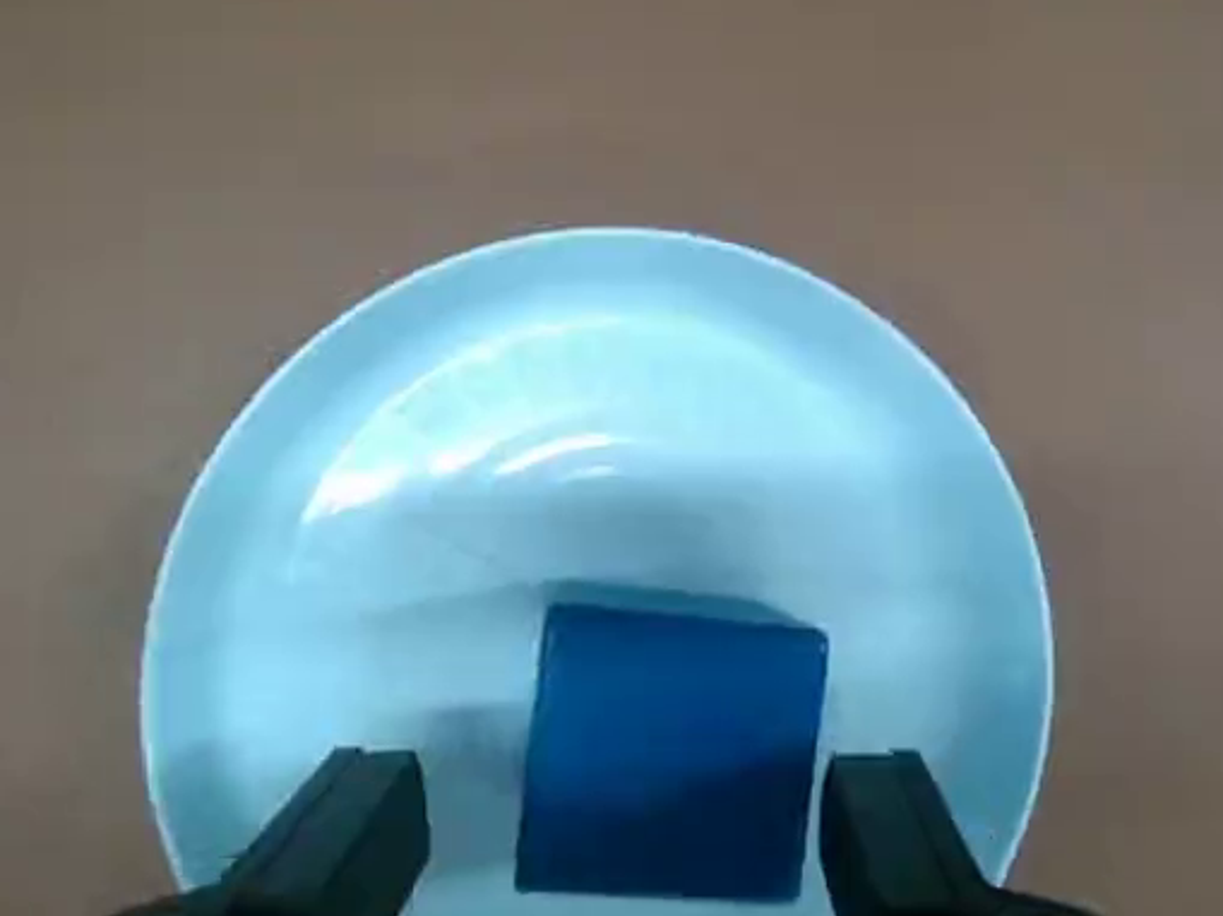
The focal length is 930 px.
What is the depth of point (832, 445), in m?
0.21
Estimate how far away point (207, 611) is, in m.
0.18
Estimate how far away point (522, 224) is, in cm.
20.8
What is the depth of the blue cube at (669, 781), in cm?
16.3
